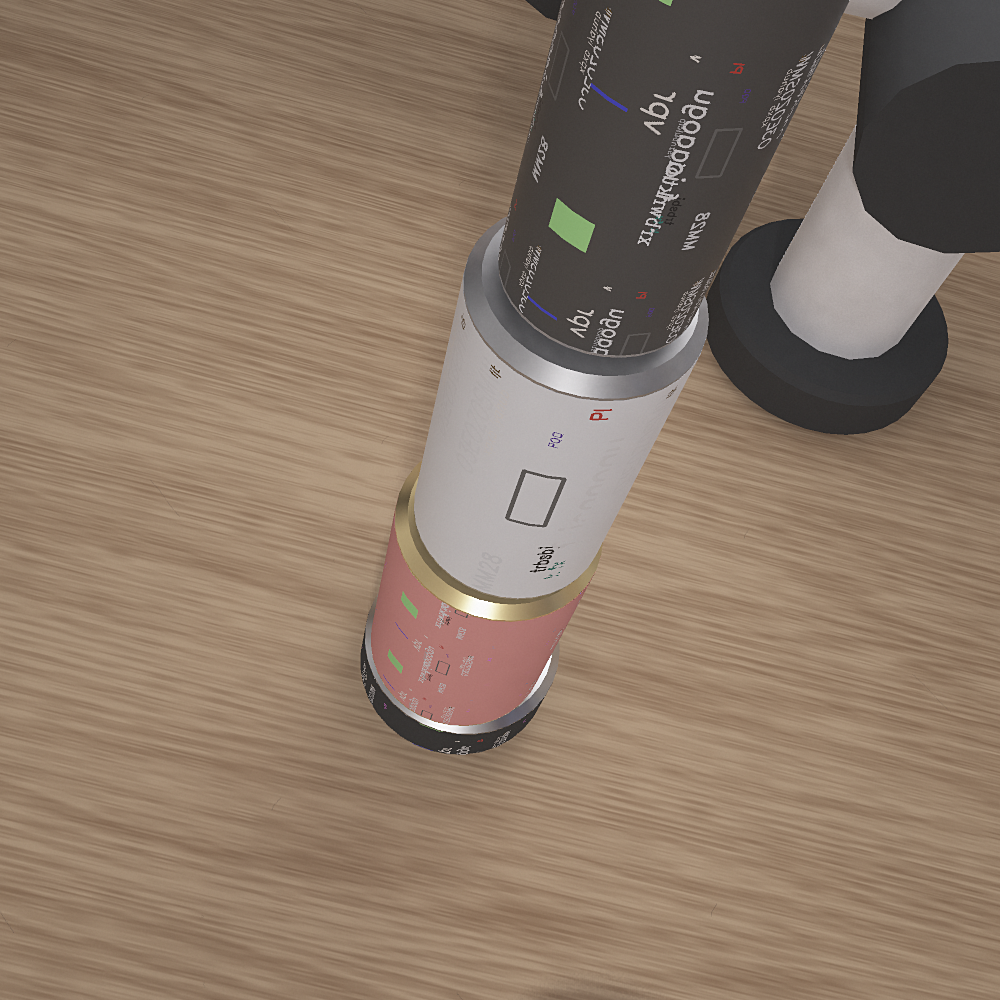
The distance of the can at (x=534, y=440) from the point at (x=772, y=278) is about 37.8 centimeters.
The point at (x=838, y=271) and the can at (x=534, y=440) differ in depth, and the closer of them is the can at (x=534, y=440).
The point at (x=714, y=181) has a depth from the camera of 24.0 centimeters.
